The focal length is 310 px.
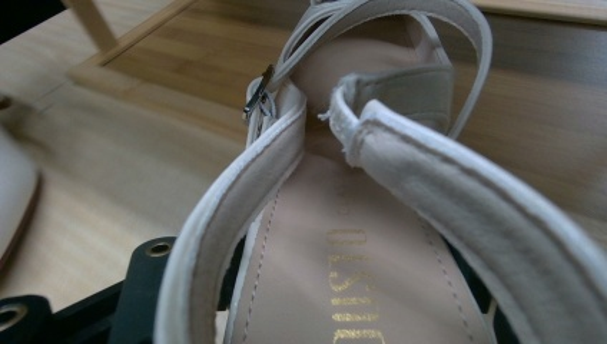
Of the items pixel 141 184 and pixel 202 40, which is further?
pixel 202 40

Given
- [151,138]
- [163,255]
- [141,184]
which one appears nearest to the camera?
[163,255]

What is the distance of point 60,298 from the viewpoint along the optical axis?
0.16 m

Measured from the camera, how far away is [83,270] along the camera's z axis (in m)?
0.17

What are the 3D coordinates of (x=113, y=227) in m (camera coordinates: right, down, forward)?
(-0.111, 0.033, 0.182)

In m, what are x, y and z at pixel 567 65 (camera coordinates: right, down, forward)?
(0.187, -0.075, 0.218)

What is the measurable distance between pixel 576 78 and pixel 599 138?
57 millimetres

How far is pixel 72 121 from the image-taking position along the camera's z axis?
0.822 feet

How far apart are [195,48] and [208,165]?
14.5cm

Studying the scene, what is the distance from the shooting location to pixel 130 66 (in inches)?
11.02

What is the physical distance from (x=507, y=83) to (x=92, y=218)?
285 mm

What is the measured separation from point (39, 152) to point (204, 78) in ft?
0.44

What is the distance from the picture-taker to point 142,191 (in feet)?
0.64

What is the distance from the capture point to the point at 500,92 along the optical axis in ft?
0.69

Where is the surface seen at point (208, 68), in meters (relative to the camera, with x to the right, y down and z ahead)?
(-0.081, -0.089, 0.266)

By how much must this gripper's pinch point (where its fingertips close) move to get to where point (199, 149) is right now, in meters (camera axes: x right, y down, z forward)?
(-0.080, -0.022, 0.101)

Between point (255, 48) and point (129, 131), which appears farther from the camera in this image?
point (255, 48)

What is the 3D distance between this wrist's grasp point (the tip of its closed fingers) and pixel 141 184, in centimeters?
14.4

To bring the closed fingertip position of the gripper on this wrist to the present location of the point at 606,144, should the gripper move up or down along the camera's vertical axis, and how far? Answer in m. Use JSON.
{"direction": "up", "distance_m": 0.022}

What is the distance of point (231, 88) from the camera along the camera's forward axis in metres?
0.24

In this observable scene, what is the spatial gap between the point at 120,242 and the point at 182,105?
0.11 m

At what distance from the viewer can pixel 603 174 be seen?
16.2 centimetres

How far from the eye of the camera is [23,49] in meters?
0.34

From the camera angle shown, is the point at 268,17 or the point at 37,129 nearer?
the point at 37,129

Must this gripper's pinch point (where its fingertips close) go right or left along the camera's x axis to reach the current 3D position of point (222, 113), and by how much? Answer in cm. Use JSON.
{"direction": "left", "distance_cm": 6.5}

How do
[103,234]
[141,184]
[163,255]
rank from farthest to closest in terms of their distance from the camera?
1. [141,184]
2. [103,234]
3. [163,255]

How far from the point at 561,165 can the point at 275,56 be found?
0.21m
